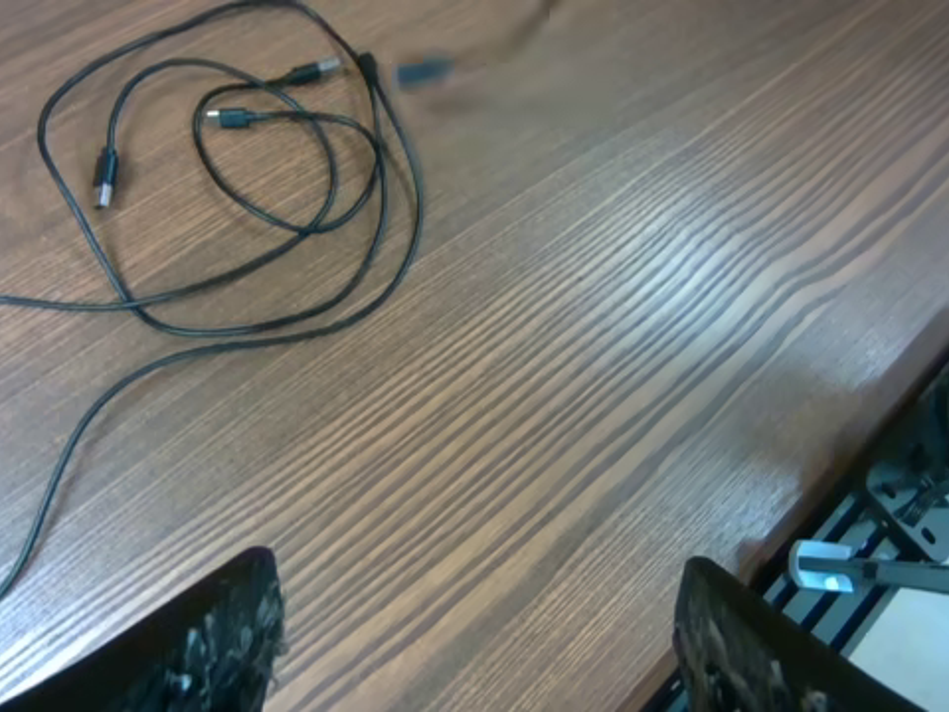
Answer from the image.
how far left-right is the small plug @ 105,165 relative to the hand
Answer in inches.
Close to 8.2 inches left.
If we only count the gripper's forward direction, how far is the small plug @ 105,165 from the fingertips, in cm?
About 28.8 centimeters, forward only.
